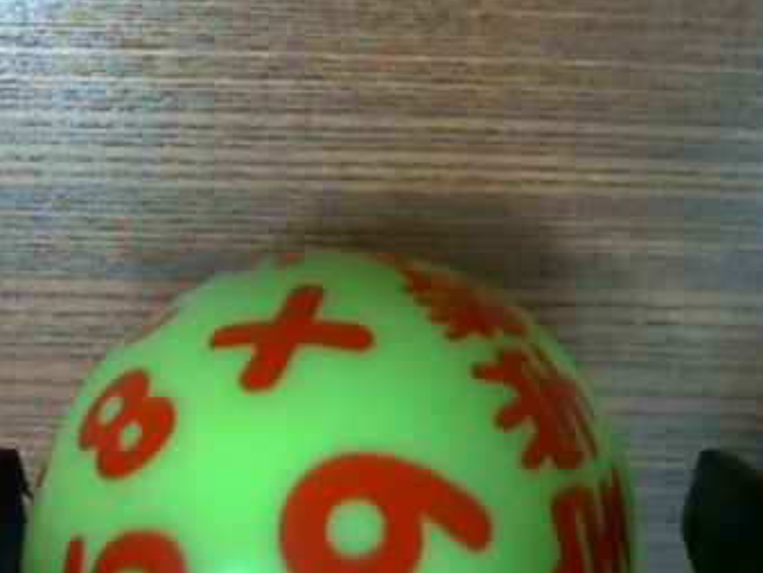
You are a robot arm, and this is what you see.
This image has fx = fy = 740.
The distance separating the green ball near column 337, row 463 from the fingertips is 4.3 cm.
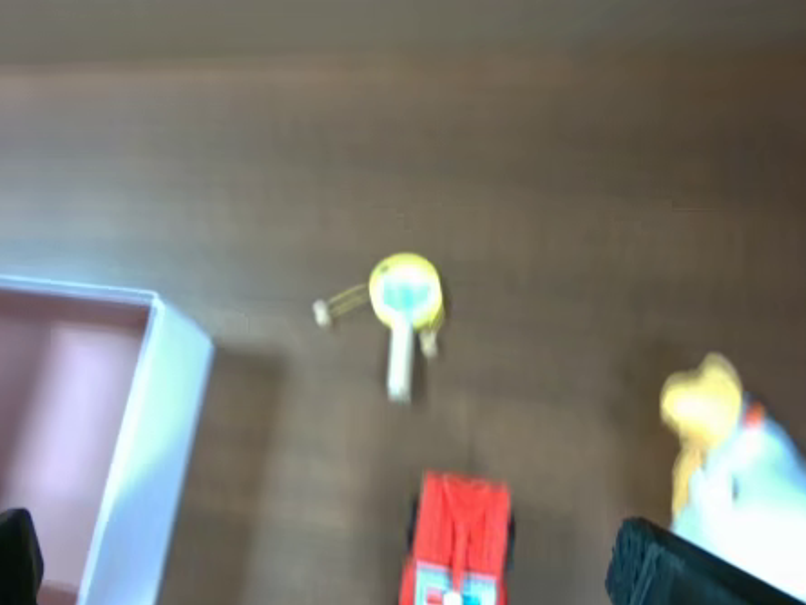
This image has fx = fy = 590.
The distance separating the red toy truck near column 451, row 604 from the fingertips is 23.1 cm.
